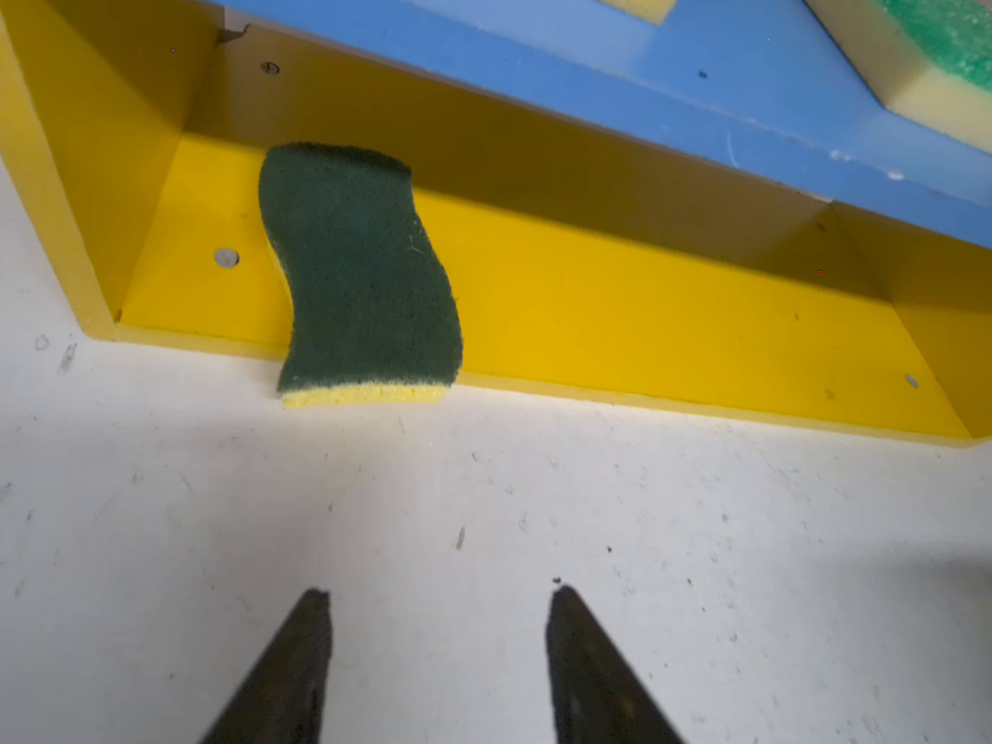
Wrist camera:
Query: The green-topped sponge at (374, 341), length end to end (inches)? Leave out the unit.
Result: 4.4
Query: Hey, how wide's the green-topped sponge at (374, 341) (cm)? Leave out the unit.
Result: 6.5
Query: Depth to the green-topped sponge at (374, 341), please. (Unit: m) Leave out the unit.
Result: 0.188
